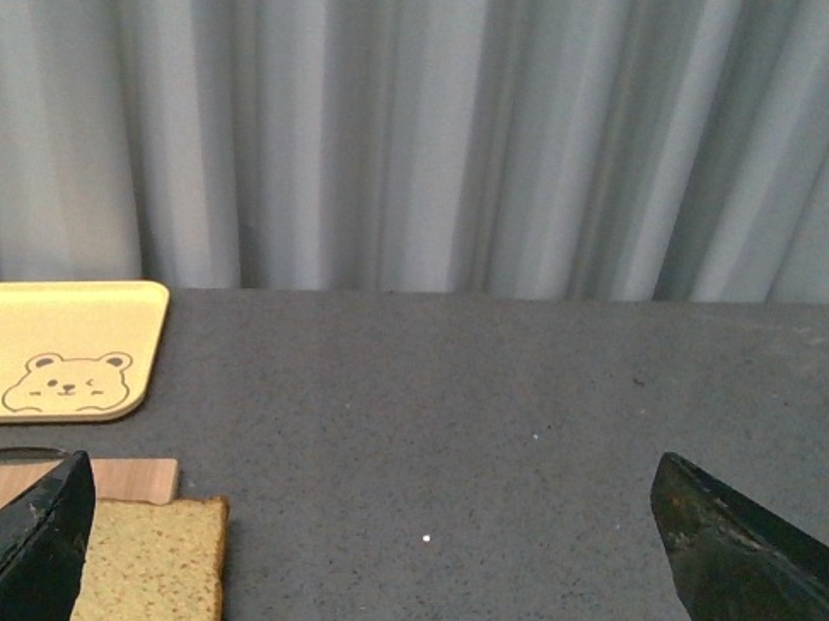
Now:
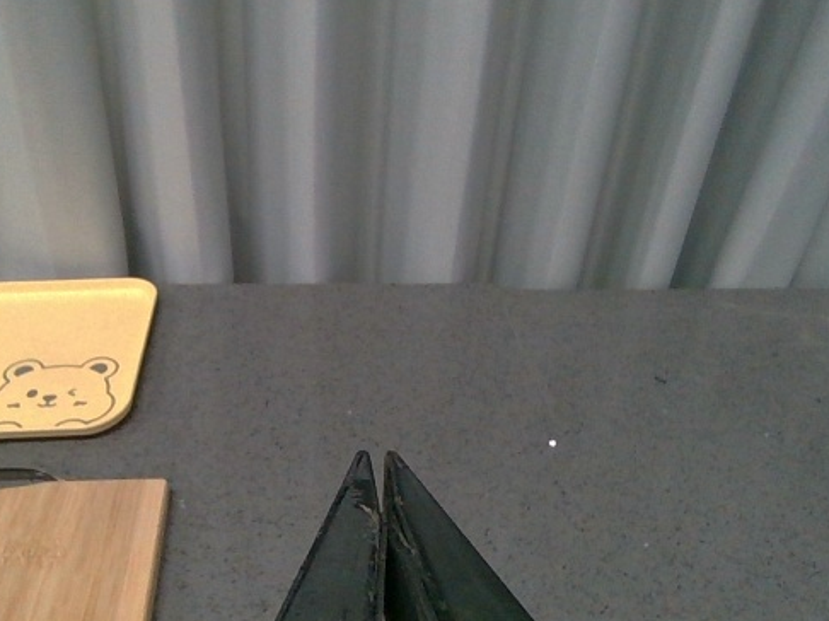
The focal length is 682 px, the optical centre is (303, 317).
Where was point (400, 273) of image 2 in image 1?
[398, 281]
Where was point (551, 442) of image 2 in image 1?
[534, 436]
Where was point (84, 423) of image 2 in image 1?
[101, 410]
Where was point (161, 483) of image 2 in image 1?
[172, 463]
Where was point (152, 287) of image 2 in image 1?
[165, 289]
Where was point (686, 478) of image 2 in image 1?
[658, 469]
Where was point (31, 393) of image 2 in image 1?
[51, 382]
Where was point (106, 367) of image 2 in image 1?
[121, 361]
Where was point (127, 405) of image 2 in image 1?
[140, 395]
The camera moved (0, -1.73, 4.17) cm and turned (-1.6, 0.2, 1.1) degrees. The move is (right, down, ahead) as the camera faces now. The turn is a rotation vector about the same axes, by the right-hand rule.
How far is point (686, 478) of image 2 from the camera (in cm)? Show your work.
Match in image 1: (658, 469)
Lens distortion: small
Corrected for the turn = (658, 469) rotated by (1.6, -0.2, -1.1) degrees = (656, 442)
Disparity in y = 442 - 478 = -36 px
Pixels from centre = 442 - 317 = 125 px
Depth = (focal length * move down - pixels from centre * move ahead) / disparity = (682 * (-1.73) - 125 * 4.17) / (-36) = (-1179.86 - 521.25) / (-36) = -1701.11 / (-36) = 47.3 cm
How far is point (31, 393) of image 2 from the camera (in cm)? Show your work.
Match in image 1: (51, 382)
Lens distortion: small
Corrected for the turn = (51, 382) rotated by (1.6, -0.2, -1.1) degrees = (50, 368)
Disparity in y = 368 - 393 = -25 px
Pixels from centre = 368 - 317 = 51 px
Depth = (focal length * move down - pixels from centre * move ahead) / disparity = (682 * (-1.73) - 51 * 4.17) / (-25) = (-1179.86 - 212.67) / (-25) = -1392.53 / (-25) = 55.7 cm
